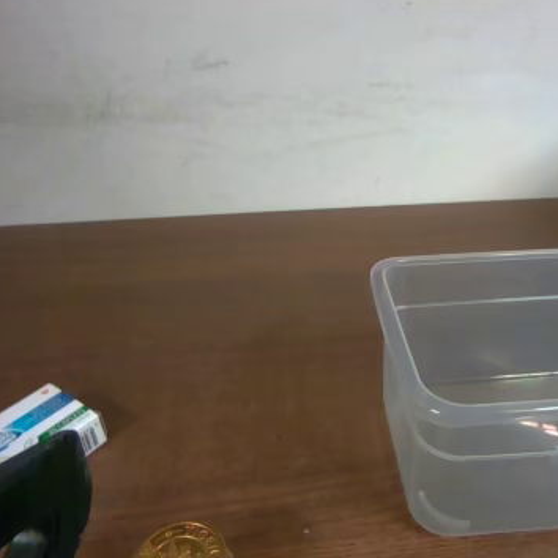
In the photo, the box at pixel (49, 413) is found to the left of the gripper.
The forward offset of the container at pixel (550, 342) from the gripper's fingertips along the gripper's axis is two hundred twenty-one millimetres.
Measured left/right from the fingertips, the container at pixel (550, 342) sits one hundred forty-three millimetres right.
